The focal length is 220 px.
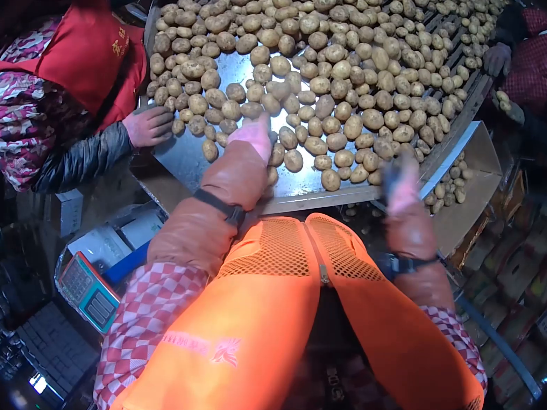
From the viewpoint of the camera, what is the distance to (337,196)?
475mm

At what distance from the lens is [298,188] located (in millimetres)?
530

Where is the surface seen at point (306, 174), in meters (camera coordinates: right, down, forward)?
(0.081, -0.075, 0.523)

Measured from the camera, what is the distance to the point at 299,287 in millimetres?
215

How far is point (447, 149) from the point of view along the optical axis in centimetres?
41.1

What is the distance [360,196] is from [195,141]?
1.447 ft

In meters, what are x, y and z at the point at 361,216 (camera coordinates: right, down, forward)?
(0.544, 0.077, 1.250)

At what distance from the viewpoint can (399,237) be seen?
1.137 ft

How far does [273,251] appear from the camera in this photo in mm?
301

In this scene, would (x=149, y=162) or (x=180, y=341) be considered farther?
(x=149, y=162)

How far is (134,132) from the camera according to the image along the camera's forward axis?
1.352 ft

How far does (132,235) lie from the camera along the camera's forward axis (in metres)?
0.817

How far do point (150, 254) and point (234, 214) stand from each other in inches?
6.17

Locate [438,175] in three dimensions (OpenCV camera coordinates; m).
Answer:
(0.433, -0.075, 0.441)

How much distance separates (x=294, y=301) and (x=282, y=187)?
368mm

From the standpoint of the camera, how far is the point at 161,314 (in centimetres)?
17.6

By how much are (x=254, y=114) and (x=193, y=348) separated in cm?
45.8

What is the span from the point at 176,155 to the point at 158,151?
62 millimetres

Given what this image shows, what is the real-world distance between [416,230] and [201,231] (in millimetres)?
372
